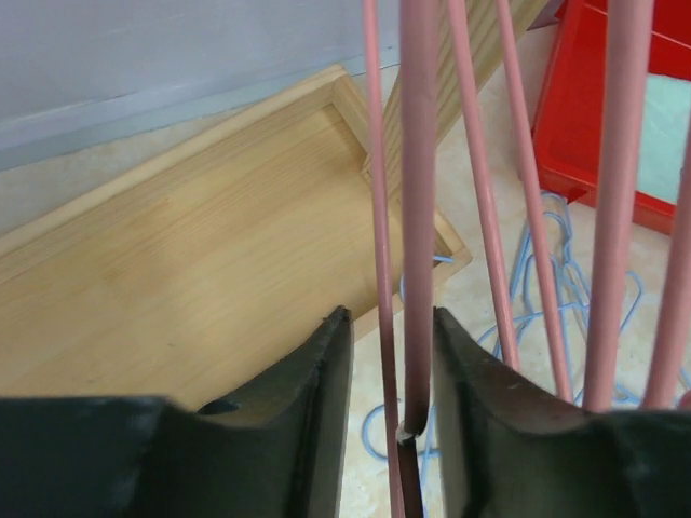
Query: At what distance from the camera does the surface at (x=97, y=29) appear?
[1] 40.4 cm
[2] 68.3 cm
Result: 1
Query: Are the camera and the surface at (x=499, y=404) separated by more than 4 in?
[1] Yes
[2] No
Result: 2
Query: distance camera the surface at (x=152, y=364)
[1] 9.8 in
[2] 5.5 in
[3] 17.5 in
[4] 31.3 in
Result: 3
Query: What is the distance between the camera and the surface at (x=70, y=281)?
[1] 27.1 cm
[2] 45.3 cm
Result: 2
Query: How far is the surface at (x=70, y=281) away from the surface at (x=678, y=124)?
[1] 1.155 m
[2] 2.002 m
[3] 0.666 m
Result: 3
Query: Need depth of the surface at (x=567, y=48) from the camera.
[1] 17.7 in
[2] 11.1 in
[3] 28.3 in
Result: 1
